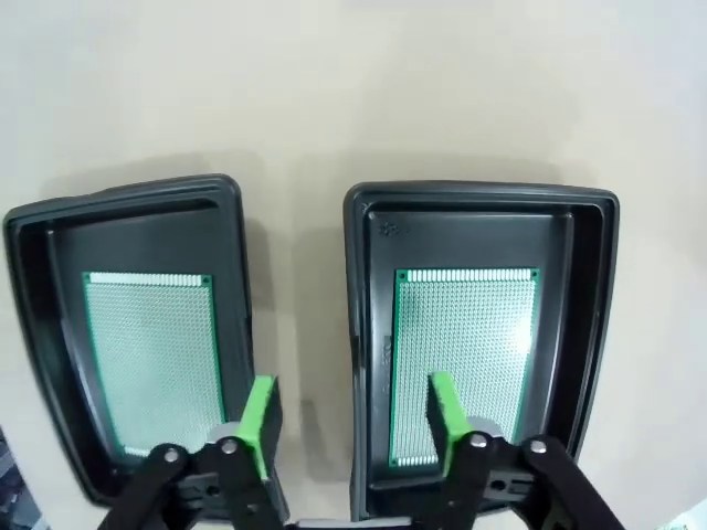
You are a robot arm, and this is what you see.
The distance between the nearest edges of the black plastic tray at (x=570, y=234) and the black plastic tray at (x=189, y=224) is 4.1 cm.
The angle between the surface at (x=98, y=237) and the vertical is 87 deg.
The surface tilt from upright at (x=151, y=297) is 88 deg.
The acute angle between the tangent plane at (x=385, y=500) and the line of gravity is 27 deg.
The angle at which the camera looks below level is 78 deg.
